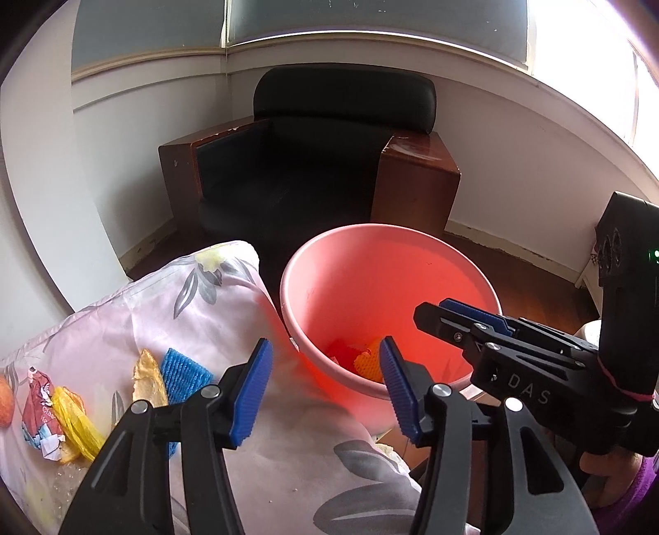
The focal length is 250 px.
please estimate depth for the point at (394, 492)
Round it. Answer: approximately 5 inches
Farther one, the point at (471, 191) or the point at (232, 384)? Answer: the point at (471, 191)
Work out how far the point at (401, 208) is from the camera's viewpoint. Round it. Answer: approximately 22 inches
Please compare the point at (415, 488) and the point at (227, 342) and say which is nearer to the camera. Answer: the point at (415, 488)
